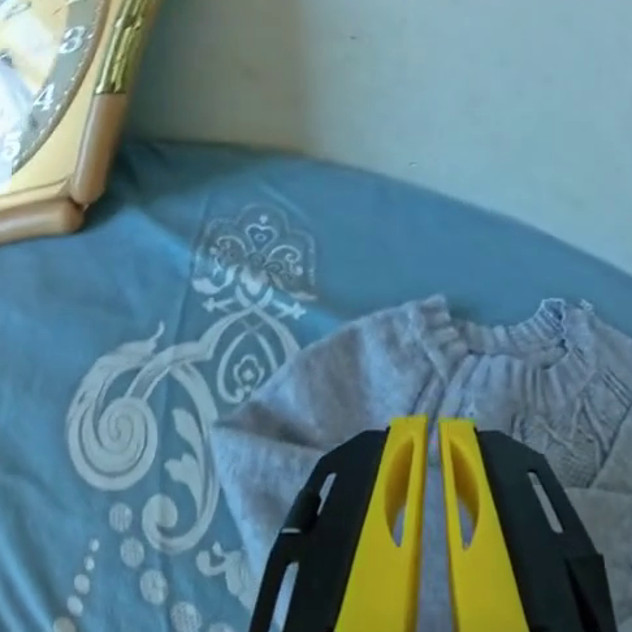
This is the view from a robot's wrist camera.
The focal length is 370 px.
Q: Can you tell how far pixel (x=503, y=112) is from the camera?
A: 42.8 centimeters
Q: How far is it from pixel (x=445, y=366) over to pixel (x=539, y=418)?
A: 10.6 centimeters
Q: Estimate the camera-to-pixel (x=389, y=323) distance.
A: 30.1 centimeters
